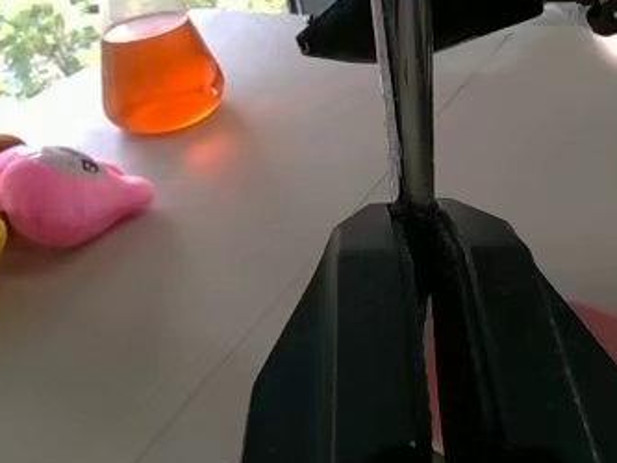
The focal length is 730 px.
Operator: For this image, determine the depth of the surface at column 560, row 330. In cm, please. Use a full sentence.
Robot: The range from the camera to the surface at column 560, row 330 is 6.8 cm.
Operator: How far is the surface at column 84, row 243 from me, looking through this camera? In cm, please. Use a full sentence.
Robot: Relative to the camera, the surface at column 84, row 243 sits at a depth of 49.3 cm.
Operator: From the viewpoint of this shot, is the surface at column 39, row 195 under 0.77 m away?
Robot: Yes
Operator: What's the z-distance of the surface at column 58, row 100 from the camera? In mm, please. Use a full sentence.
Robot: The surface at column 58, row 100 appears at a camera distance of 723 mm.
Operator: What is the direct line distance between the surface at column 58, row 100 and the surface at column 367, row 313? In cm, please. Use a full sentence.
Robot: Between the surface at column 58, row 100 and the surface at column 367, row 313, the distance is 71.2 cm.
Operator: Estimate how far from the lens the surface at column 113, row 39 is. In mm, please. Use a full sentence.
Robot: From the viewpoint of this photo, the surface at column 113, row 39 is 578 mm away.
